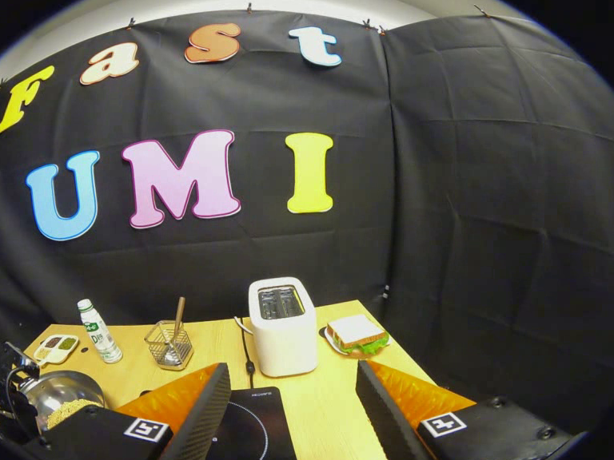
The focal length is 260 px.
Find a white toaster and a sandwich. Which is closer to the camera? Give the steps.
White toaster: at (283, 315), depth ~ 47.5 cm
Sandwich: at (357, 335), depth ~ 53.0 cm
Compare the depths: 47.5 < 53.0
Closer to the camera: white toaster
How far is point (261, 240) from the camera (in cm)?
87.1
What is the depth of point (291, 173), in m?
0.84
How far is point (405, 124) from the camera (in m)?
0.86
